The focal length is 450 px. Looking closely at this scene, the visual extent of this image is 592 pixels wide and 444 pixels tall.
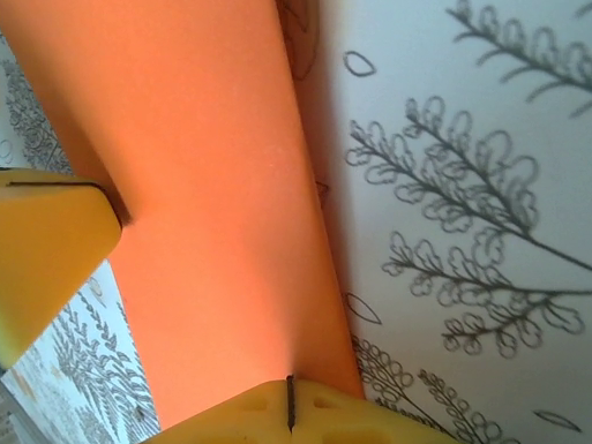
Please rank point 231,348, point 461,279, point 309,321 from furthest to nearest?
point 231,348, point 309,321, point 461,279

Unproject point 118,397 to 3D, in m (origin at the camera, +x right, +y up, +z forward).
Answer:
(-0.077, -0.076, 0.192)

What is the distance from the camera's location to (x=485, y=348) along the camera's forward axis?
0.195 feet

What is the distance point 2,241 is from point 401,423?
0.266 feet

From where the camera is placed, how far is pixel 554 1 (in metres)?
0.04

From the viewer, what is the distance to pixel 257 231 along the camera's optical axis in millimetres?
81

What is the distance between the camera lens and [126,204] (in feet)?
0.36

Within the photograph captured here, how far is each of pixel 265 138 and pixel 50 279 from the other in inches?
2.32

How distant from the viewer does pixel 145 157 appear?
9.7 centimetres

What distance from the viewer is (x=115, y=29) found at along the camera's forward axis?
8.7cm

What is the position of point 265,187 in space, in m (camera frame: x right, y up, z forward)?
(-0.005, 0.006, 0.075)

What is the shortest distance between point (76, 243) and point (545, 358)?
0.304ft

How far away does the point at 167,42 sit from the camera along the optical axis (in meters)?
0.08

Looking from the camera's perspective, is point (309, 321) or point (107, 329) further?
point (107, 329)

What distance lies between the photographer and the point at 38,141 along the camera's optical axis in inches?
5.72

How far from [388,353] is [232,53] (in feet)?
0.17

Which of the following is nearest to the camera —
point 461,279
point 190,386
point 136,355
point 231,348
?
point 461,279

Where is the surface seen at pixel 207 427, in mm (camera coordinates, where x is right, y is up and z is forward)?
(-14, -32, 70)

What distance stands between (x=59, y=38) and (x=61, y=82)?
0.01m

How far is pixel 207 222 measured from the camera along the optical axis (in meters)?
0.09

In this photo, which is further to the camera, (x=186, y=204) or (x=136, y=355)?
(x=136, y=355)

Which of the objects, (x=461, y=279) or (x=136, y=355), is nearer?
(x=461, y=279)

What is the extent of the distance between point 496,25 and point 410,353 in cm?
4.6
